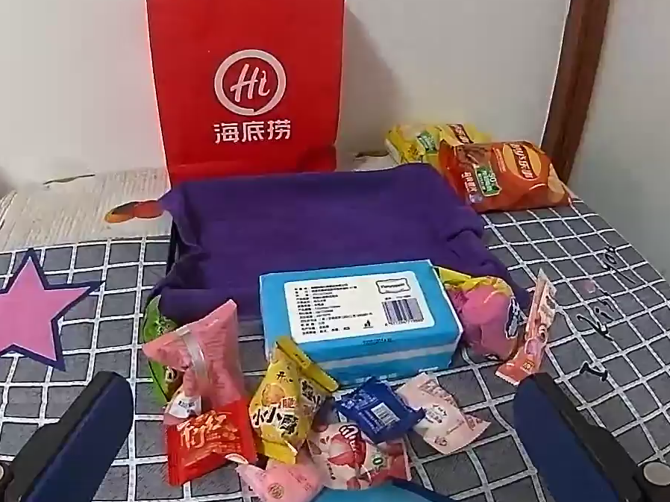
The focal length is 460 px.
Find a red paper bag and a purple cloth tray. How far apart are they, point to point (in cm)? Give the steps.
Red paper bag: at (247, 78), depth: about 51.1 cm
Purple cloth tray: at (318, 227), depth: about 54.6 cm
Offset in the image plane: about 19.4 cm
Depth offset = 54.6 - 51.1 = 3.5 cm
Distance = sqrt(offset in the image plane^2 + depth offset^2) = sqrt(19.4^2 + 3.5^2) = 19.7 cm
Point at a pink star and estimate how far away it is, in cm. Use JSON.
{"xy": [23, 313], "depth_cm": 40.8}
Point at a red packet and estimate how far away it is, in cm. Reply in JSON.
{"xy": [206, 444], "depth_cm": 29.6}
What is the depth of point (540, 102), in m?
0.78
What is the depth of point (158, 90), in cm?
49.6
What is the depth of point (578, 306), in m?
0.45
